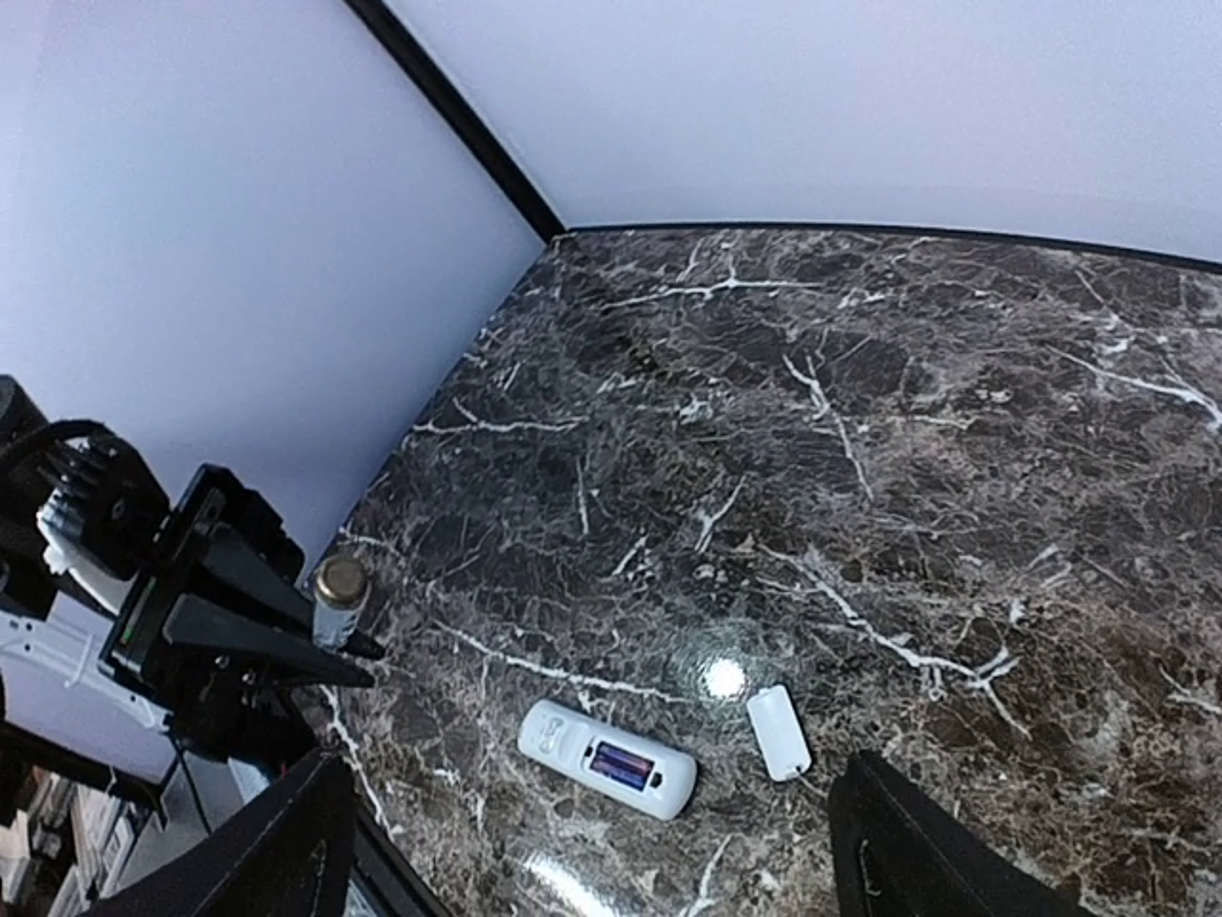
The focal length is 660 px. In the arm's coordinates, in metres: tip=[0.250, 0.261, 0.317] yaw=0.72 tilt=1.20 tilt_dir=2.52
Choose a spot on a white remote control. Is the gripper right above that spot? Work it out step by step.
White remote control: pixel (638, 772)
Going straight down, the gripper lands at: (875, 858)
Gap right in the image ≈ -0.140 m
Gap up in the image ≈ 0.076 m
Image right, in the arm's axes = (cos(yaw), sin(yaw)) = (cos(0.72), sin(0.72)) = (0.752, 0.659)
Image up, in the arm's axes = (-sin(yaw), cos(yaw)) = (-0.659, 0.752)
Move = gap right × image right + gap up × image up = -0.140 × (0.752, 0.659) + 0.076 × (-0.659, 0.752) = (-0.155, -0.035) m
New position = tip + move = (0.250, 0.261) + (-0.155, -0.035) = (0.095, 0.226) m
Length of the move = √((-0.155)² + (-0.035)²) = 0.159 m
Lined up (within 0.02 m)? 0.159 ≥ 0.02, so no
